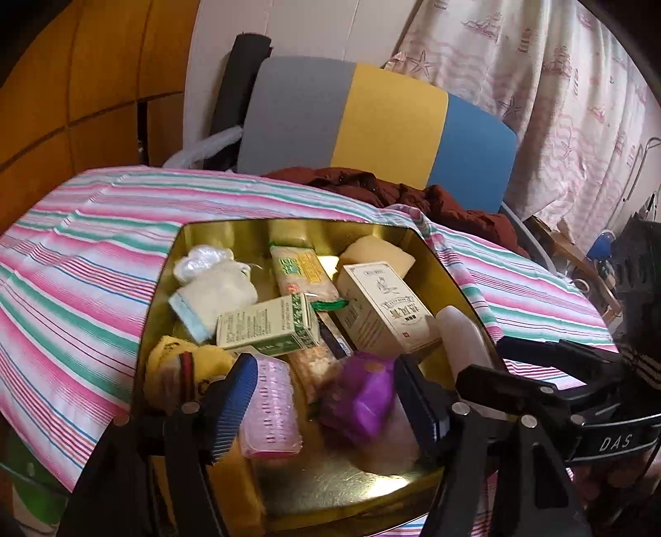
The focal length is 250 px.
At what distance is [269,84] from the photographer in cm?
72.6

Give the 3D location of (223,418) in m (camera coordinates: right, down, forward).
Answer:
(-0.034, 0.044, 0.073)

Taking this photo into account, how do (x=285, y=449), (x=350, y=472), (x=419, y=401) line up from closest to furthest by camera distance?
1. (x=419, y=401)
2. (x=285, y=449)
3. (x=350, y=472)

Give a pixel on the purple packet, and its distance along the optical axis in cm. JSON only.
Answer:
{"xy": [364, 397], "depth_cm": 13.2}

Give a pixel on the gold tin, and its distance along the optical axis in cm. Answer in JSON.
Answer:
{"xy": [438, 264], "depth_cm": 25.7}

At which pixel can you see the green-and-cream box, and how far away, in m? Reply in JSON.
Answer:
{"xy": [269, 326], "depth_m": 0.166}

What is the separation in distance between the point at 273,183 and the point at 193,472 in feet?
1.53

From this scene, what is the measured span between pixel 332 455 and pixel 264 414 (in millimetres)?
70

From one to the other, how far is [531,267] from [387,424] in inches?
22.20

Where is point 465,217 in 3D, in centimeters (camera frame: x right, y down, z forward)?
(37.5, -18.9, 58.4)

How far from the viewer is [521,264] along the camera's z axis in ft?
1.48

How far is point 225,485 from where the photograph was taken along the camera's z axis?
99 mm

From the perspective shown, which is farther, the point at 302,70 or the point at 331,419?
the point at 302,70

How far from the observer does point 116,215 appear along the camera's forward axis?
30.0 centimetres

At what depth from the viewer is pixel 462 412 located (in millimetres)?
69

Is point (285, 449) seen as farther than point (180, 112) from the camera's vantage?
No

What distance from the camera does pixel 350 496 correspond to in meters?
0.13

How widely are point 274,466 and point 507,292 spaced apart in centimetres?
43.5

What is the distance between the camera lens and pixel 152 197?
13.75 inches

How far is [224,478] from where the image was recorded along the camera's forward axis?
0.332ft
